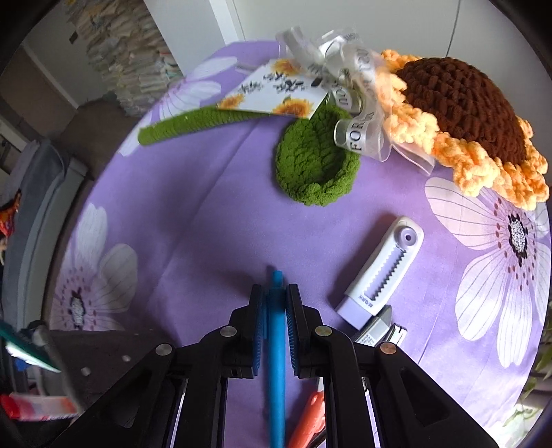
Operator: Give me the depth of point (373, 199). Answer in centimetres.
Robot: Approximately 14.0 centimetres.
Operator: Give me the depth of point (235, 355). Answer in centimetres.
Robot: Approximately 7.0 centimetres.
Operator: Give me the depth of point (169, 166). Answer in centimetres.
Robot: Approximately 17.9 centimetres.
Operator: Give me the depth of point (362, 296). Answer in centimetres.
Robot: Approximately 11.0 centimetres.
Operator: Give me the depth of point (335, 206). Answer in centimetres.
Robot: Approximately 14.2 centimetres.
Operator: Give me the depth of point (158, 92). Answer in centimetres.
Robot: Approximately 78.8 centimetres.
